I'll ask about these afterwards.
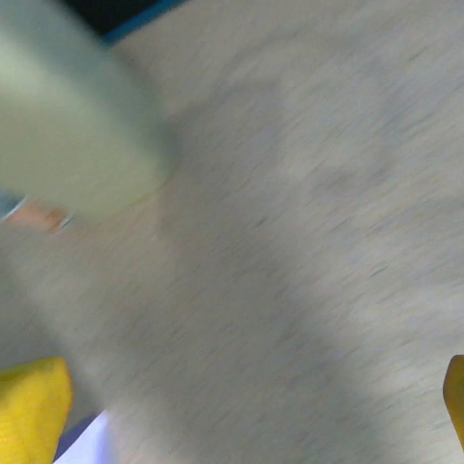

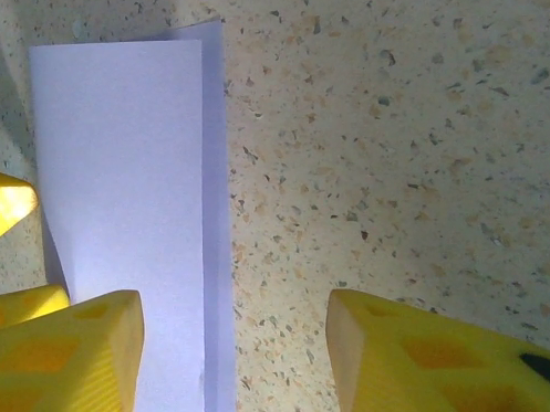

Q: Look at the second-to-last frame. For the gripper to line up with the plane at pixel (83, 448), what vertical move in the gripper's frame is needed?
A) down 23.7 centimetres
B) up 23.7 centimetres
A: A) down 23.7 centimetres
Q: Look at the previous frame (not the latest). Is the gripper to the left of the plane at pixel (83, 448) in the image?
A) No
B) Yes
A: A) No
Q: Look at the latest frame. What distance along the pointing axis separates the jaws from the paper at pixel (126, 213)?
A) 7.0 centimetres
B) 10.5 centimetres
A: A) 7.0 centimetres
